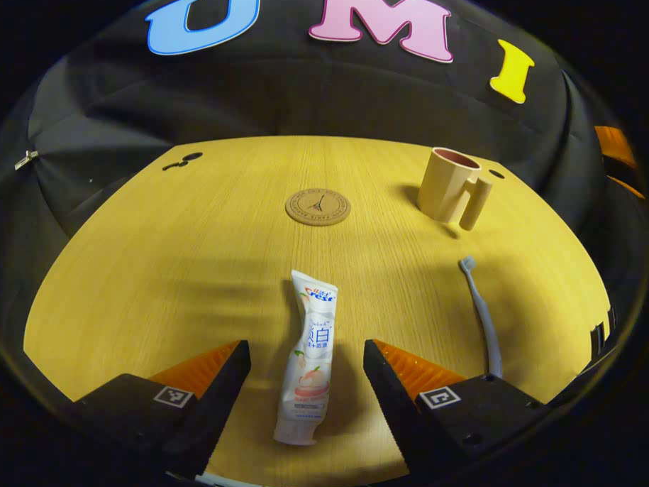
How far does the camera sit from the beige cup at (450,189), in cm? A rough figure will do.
around 26 cm
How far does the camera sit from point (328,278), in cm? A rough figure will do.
around 22 cm
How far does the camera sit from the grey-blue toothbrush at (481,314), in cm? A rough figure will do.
around 18 cm
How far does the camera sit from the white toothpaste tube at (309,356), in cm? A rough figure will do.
around 13 cm
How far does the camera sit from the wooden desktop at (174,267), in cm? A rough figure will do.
around 21 cm
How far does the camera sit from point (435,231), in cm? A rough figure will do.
around 28 cm
